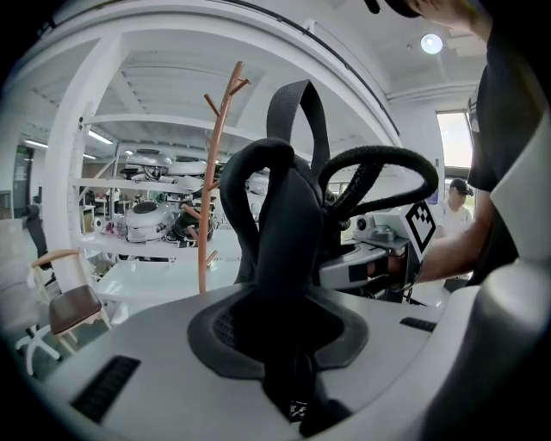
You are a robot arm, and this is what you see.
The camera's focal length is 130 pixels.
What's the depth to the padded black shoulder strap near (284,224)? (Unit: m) 0.079
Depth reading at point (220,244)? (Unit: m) 1.046
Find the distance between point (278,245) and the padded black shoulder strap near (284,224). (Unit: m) 0.013
